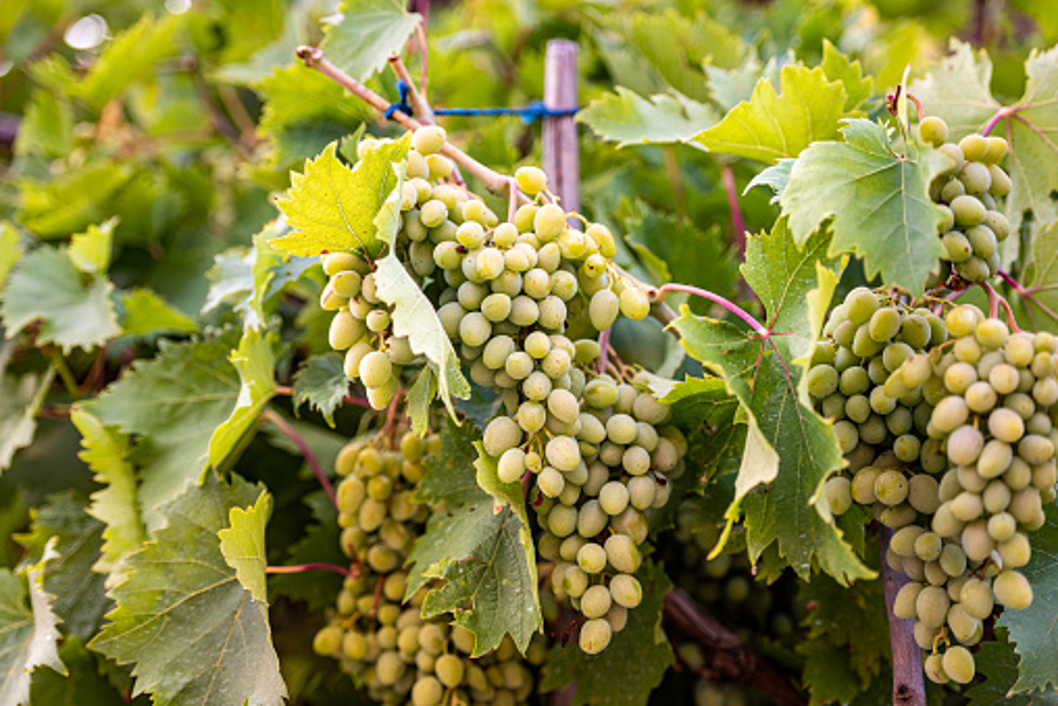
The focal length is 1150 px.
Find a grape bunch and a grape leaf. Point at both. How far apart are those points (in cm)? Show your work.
Grape bunch: pixel (594, 492), depth ≈ 59.8 cm
Grape leaf: pixel (779, 405), depth ≈ 57.2 cm
Difference across the image ≈ 10.2 cm
Depth difference = 59.8 - 57.2 = 2.6 cm
Total distance = sqrt(difference across the image^2 + depth difference^2) = sqrt(10.2^2 + 2.6^2) = 10.5 cm
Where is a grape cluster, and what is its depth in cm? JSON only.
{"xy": [969, 200], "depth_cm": 56.5}
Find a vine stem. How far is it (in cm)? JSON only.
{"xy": [400, 117], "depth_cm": 69.8}
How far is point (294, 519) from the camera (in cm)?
86.0
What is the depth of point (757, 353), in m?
0.584
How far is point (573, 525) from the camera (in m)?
0.596
